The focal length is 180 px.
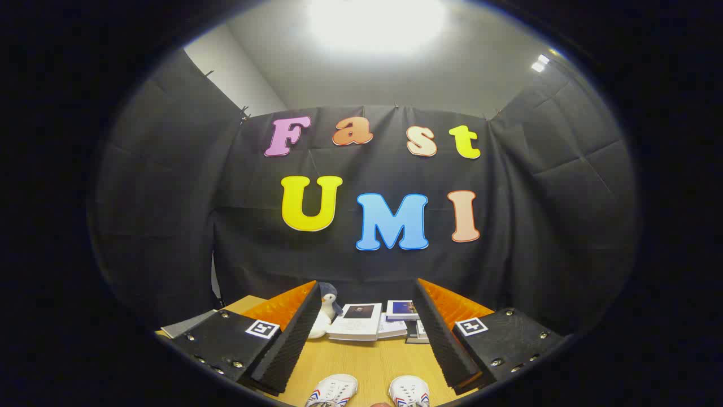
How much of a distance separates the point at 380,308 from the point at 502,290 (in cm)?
68.7

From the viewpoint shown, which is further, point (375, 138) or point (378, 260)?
point (375, 138)

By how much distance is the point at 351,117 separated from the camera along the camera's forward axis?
1.015 meters

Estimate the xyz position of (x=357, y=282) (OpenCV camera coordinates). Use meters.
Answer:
(-0.043, 0.398, 0.831)

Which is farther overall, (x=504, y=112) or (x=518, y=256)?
(x=504, y=112)

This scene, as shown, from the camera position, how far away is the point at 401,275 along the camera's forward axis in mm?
823

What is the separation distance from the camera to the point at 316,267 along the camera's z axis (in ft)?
2.779

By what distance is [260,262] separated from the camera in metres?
0.840

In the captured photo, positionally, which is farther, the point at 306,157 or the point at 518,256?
the point at 306,157

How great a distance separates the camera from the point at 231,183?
35.68 inches

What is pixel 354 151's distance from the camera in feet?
3.139

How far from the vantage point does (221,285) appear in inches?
31.39

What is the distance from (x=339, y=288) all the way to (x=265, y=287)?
0.416 meters

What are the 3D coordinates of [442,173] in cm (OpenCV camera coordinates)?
(40.2, -22.8, 90.8)

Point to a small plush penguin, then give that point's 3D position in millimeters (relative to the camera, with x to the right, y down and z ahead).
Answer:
(326, 314), at (-146, 431, 567)

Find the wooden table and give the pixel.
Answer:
[373, 362]

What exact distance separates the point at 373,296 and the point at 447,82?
8.626 ft

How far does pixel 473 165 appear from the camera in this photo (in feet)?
2.961

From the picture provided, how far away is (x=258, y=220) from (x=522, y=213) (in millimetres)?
1408
